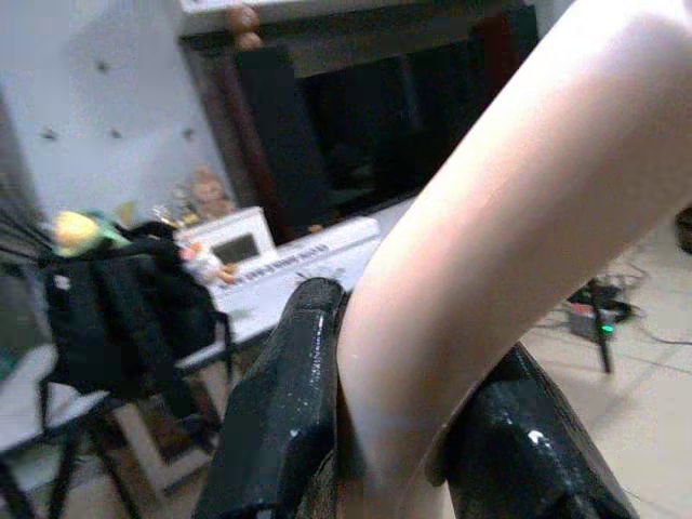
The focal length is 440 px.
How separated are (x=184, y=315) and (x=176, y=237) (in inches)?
6.04

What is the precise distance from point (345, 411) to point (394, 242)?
26mm

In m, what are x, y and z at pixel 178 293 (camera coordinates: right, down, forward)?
(-0.310, 0.071, 0.826)

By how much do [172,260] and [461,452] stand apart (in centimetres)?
83.2

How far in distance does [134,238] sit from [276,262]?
504 mm

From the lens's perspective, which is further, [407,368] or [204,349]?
[204,349]

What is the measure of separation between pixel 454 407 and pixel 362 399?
0.52 inches

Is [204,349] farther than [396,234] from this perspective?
Yes

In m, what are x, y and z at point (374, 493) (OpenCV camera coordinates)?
(0.005, 0.037, 0.068)

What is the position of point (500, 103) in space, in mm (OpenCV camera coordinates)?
(23, -22, 63)

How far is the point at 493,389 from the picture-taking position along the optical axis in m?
0.06

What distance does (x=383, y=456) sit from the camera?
6.5 centimetres

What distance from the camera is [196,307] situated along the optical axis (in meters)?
0.85

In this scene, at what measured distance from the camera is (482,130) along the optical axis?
62mm

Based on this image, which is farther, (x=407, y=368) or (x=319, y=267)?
(x=319, y=267)

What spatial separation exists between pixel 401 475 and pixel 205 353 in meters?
0.84

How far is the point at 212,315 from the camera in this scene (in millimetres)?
877

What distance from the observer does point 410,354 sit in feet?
0.20

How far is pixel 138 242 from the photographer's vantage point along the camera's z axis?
2.498 ft

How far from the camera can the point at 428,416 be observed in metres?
0.06

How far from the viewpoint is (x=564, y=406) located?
6.1 centimetres
